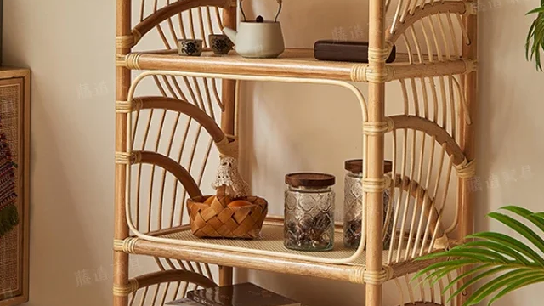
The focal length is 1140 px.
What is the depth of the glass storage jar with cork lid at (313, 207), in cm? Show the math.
Opposite edges: (309, 172), (308, 251)
Actual size ≈ 16.7 cm
Size in pixels = sqrt((309 - 308)^2 + (251 - 172)^2) = 79 px
Depth = focal length * actual size / size in pixels = 1140 * 16.7 / 79 = 241.0 cm
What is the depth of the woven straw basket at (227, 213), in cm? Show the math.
Opposite edges: (186, 209), (267, 211)
Actual size ≈ 17.7 cm
Size in pixels = sqrt((267 - 186)^2 + (211 - 209)^2) = 81 px
Depth = focal length * actual size / size in pixels = 1140 * 17.7 / 81 = 249.1 cm
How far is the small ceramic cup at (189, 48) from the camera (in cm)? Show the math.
Opposite edges: (176, 47), (202, 47)
Actual size ≈ 5.6 cm
Size in pixels = 202 - 176 = 26 px
Depth = focal length * actual size / size in pixels = 1140 * 5.6 / 26 = 245.5 cm
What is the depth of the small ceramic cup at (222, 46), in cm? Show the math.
Opposite edges: (208, 44), (233, 44)
Actual size ≈ 5.4 cm
Size in pixels = 233 - 208 = 25 px
Depth = focal length * actual size / size in pixels = 1140 * 5.4 / 25 = 246.2 cm
